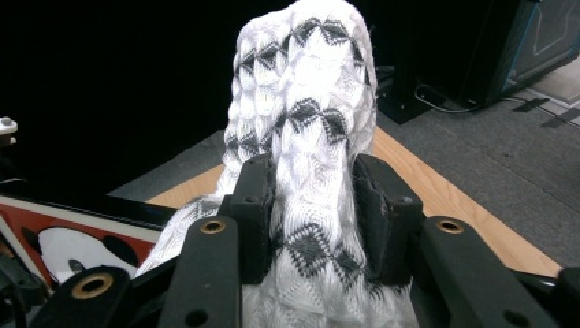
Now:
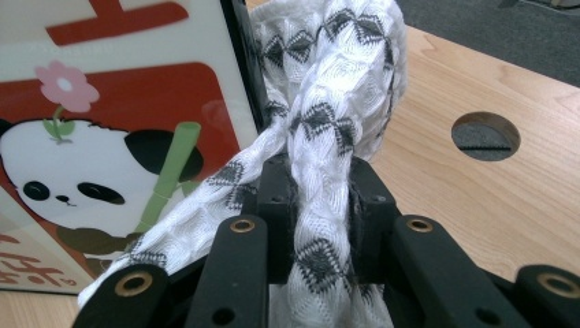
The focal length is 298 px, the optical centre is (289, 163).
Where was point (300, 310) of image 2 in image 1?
moved
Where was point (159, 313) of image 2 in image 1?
on the gripper
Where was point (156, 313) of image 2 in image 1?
on the gripper
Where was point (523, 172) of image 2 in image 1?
out of view
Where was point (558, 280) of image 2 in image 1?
on the gripper
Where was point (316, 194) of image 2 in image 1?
moved
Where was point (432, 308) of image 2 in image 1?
on the gripper
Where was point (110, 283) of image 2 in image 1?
on the gripper
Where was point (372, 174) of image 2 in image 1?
on the gripper
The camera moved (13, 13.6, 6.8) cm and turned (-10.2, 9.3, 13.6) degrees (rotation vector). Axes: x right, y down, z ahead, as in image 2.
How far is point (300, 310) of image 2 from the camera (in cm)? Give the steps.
Match in image 1: it moved, so can't triangulate
Depth ≈ 7.2 cm
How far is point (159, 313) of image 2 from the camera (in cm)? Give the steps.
Match in image 1: it moves with the camera, so can't triangulate
Depth ≈ 5.3 cm
